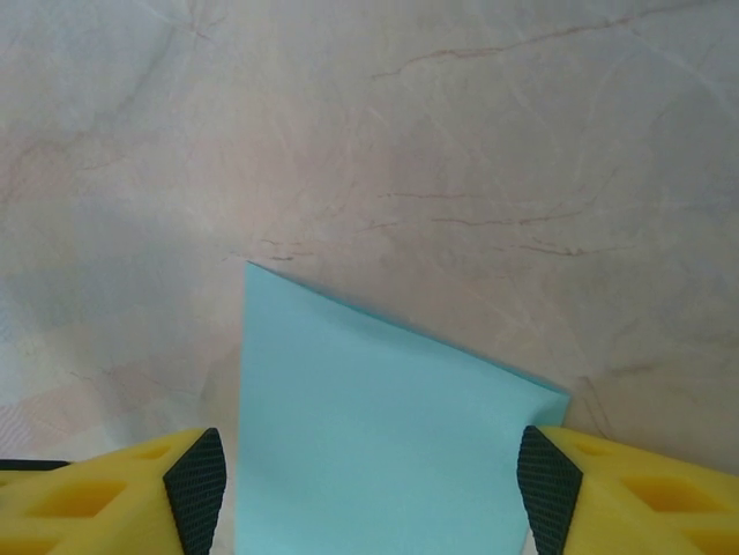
So how much further back is the paper at (x=370, y=439) than pixel (x=569, y=60), then?
=> 4.7 cm
Estimate how far from the lens pixel (x=726, y=192) is.
=> 6.6 cm
Estimate the camera's range to pixel (x=447, y=60).
=> 8.6 cm
